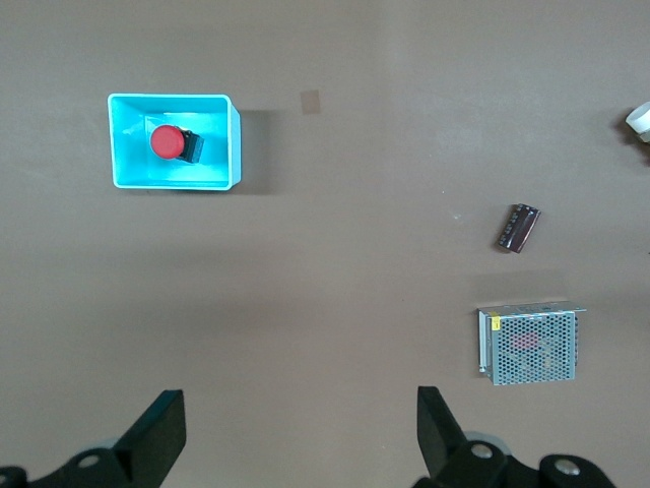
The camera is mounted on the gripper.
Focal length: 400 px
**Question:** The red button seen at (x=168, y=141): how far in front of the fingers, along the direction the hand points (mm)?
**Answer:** About 300mm

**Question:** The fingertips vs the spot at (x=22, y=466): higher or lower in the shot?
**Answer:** Higher

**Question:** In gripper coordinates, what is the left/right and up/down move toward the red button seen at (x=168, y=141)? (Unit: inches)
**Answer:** Left by 6.8in; up by 6.3in

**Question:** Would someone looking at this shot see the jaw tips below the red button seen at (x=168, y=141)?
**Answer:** Yes

